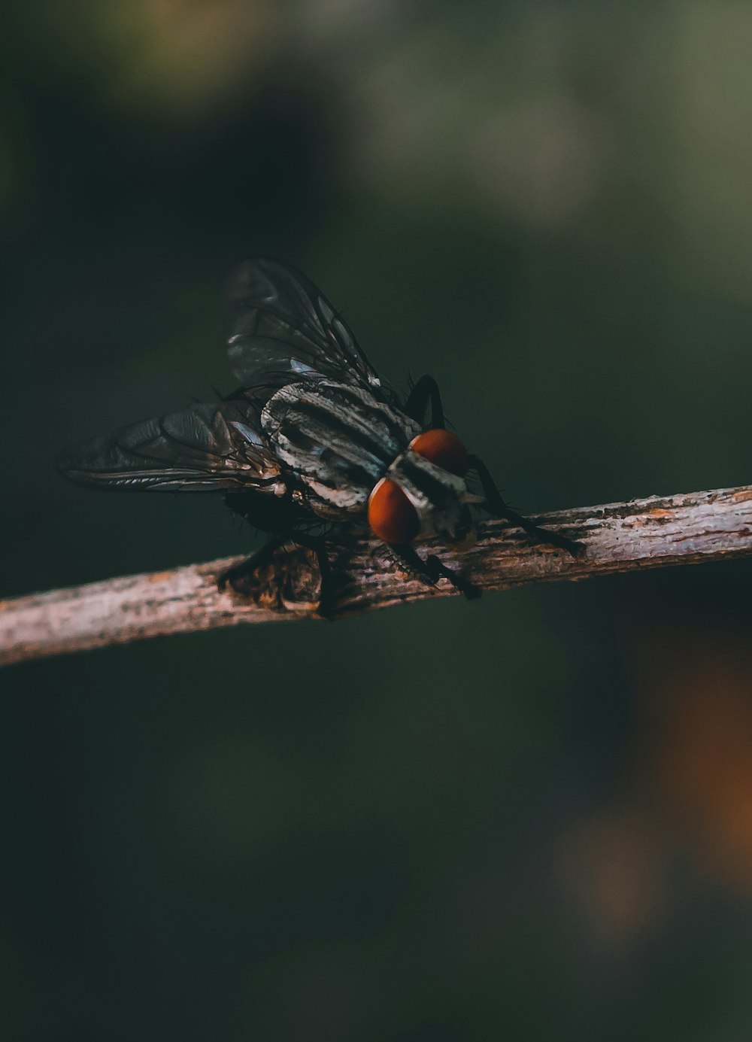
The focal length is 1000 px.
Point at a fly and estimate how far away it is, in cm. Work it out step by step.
Position in the image: (307, 438)
Endpoints: (65, 451), (578, 543)
Apparent span = √((578 − 65)² + (543 − 451)²) = 521 px
Physical span ≈ 1.5 cm
Depth = focal length × physical span / apparent span = 1000 × 1.5 / 521 = 2.9 cm
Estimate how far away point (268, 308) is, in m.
0.032
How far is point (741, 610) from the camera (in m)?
0.038
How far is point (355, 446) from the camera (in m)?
0.027
